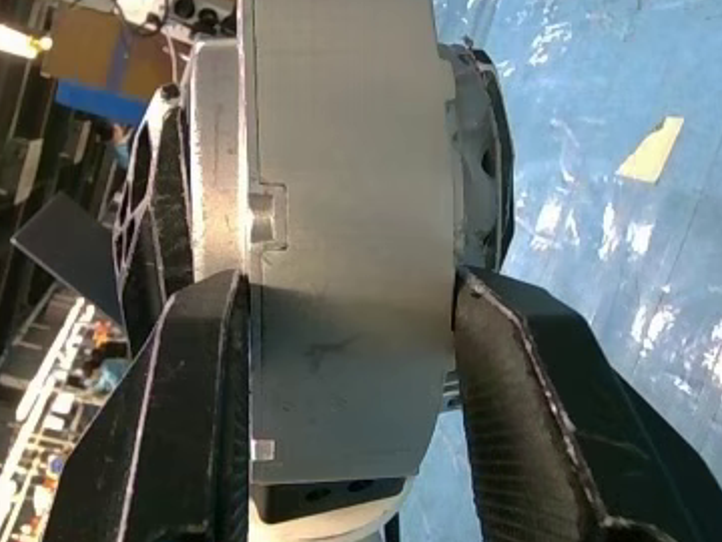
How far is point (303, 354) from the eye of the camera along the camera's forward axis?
0.099 metres

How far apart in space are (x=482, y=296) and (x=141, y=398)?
0.130 feet

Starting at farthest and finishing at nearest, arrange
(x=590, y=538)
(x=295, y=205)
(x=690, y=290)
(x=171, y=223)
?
1. (x=690, y=290)
2. (x=171, y=223)
3. (x=295, y=205)
4. (x=590, y=538)

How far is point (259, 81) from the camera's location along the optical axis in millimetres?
96

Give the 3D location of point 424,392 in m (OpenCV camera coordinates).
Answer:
(0.008, 0.016, 0.104)

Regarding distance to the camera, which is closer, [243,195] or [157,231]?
[243,195]

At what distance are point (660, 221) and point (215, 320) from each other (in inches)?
9.23

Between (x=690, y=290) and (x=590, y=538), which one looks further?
(x=690, y=290)

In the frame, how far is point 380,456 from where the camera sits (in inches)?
4.30

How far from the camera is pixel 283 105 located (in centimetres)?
9.6

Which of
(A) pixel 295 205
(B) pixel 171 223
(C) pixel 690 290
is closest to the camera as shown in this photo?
(A) pixel 295 205

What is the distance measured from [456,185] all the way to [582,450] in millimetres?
40

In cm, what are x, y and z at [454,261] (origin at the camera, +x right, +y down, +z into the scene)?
(1.1, -0.1, 9.9)

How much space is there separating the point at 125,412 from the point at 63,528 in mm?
12

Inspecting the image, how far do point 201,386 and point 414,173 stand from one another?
1.54 inches

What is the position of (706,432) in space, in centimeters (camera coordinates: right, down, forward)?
(9.5, 4.5, 23.6)

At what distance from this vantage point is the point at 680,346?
256mm

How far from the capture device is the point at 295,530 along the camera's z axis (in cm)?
18.3

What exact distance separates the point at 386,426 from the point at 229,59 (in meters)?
0.055

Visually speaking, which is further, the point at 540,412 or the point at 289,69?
the point at 289,69

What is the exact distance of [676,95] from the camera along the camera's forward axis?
0.295m

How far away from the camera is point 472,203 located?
4.78 inches

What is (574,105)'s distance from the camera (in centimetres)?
36.5
